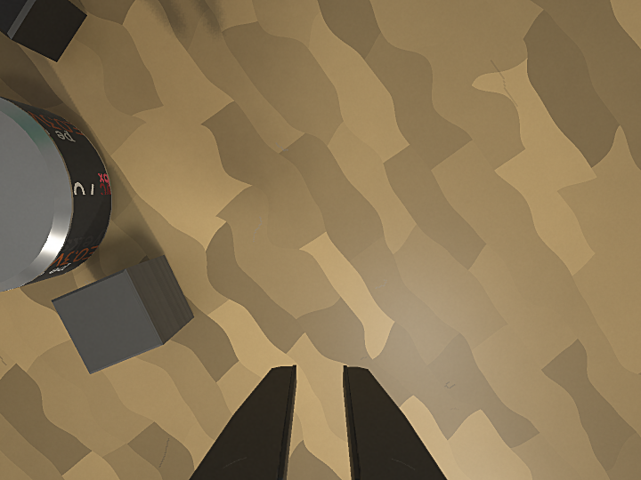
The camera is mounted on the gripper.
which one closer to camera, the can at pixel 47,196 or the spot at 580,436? the can at pixel 47,196
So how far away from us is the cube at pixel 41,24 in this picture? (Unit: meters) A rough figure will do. about 0.15 m
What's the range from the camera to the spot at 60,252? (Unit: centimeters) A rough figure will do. about 15 cm
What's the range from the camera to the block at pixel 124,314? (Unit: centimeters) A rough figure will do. about 14 cm
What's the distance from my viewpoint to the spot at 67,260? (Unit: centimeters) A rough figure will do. about 16 cm
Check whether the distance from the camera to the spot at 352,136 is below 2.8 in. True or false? false
